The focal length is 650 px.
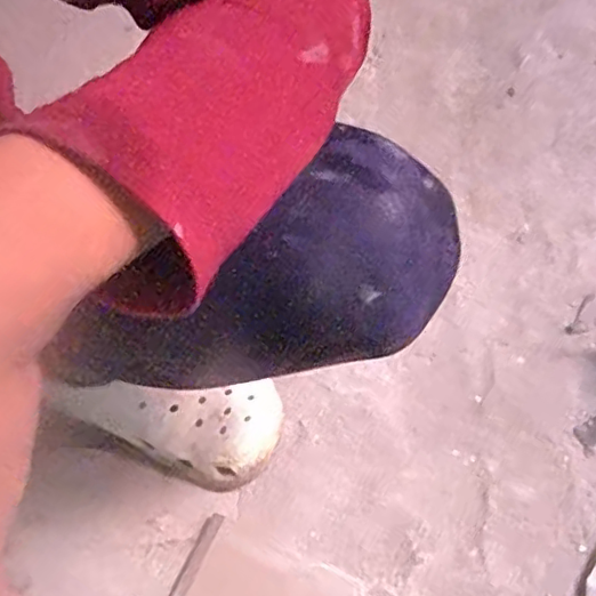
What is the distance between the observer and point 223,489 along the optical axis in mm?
554

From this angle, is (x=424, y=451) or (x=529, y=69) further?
(x=529, y=69)

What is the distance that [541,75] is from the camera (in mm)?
844

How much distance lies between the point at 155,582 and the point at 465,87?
0.683 meters

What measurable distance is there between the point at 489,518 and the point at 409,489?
72 mm

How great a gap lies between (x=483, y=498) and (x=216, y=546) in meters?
0.228

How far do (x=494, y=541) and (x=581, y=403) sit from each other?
0.499 feet

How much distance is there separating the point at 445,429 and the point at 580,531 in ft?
0.452

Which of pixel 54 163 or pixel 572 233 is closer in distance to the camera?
pixel 54 163

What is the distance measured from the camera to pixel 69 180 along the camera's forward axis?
19.5 cm

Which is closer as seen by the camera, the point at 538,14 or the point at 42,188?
the point at 42,188

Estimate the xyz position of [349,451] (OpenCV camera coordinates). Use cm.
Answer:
(4.8, 13.7, 58.8)

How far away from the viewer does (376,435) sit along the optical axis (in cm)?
59.5

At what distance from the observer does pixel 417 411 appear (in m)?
0.606

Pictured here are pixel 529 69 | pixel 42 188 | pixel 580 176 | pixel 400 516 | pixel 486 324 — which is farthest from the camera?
pixel 529 69

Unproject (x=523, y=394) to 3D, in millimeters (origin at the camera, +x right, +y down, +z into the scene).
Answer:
(215, 92, 607)

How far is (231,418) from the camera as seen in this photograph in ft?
1.820

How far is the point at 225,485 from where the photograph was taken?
1.805 feet

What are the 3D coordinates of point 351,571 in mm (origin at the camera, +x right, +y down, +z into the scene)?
(44, 218, 531)

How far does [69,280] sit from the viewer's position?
0.631ft

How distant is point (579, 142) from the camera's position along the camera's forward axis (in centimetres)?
78.0

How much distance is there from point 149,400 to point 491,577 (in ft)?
1.028

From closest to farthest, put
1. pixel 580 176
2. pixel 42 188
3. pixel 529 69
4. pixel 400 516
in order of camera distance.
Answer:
pixel 42 188, pixel 400 516, pixel 580 176, pixel 529 69
